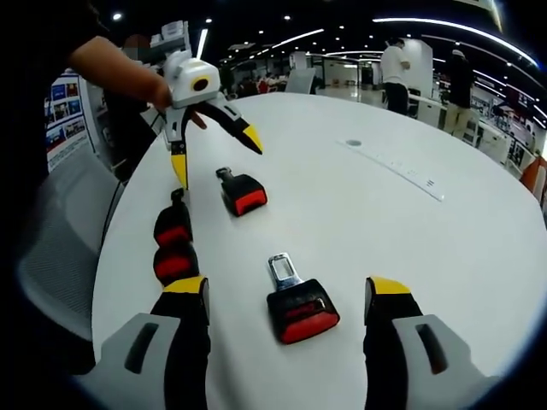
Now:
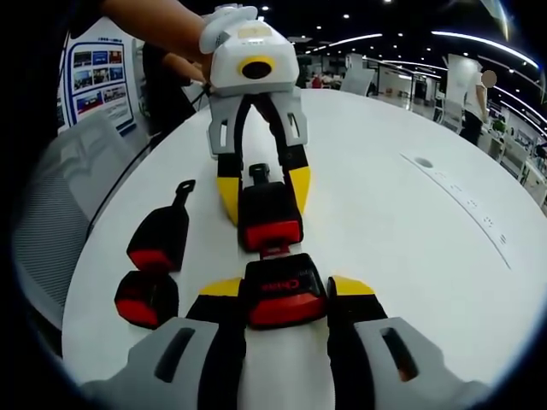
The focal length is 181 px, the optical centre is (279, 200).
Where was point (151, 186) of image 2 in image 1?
[146, 200]
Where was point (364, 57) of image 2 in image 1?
[307, 54]
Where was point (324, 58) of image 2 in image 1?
[268, 60]
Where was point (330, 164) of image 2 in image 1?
[277, 159]
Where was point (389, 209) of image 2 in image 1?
[320, 179]
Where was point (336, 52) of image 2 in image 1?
[279, 53]
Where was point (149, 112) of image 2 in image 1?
[112, 141]
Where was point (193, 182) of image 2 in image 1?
[181, 189]
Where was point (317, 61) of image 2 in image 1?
[262, 65]
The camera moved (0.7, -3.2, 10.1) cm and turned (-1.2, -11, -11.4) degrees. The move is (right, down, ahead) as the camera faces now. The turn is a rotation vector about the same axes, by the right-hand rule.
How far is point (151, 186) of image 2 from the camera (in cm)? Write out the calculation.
Same point in image 1: (146, 200)
Lens distortion: too large to triangulate
Depth by eye ≈ 25.5 cm
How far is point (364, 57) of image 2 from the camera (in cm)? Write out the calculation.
Same point in image 1: (307, 54)
Lens distortion: too large to triangulate
Depth by eye ≈ 387.2 cm
